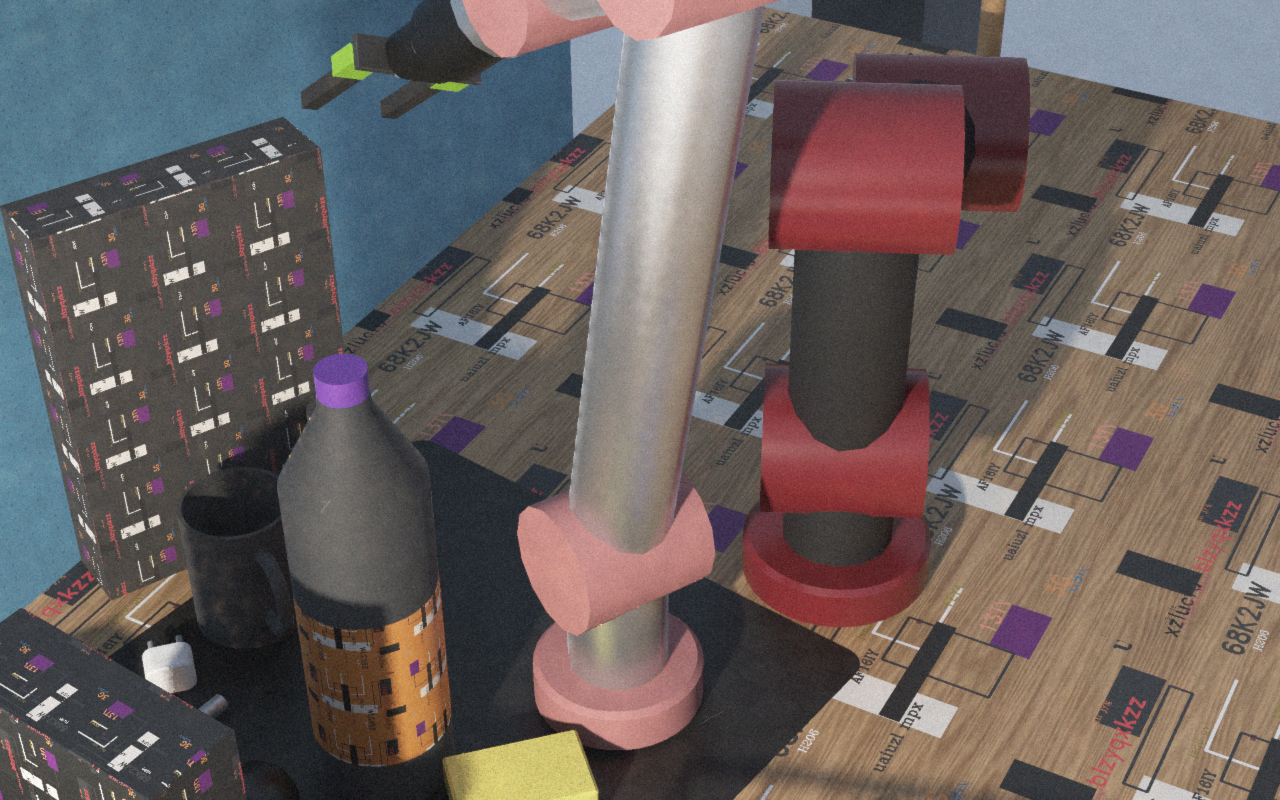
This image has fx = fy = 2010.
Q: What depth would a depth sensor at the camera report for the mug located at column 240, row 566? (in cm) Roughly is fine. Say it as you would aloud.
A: one hundred thirty-four centimetres
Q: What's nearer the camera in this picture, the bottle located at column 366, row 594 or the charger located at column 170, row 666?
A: the bottle
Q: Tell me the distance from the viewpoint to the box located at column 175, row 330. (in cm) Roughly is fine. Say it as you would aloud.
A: one hundred thirty-five centimetres
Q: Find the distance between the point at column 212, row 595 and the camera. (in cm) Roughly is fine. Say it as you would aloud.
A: one hundred thirty-six centimetres
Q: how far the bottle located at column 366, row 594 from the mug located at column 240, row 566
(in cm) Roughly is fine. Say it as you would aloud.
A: twenty-one centimetres
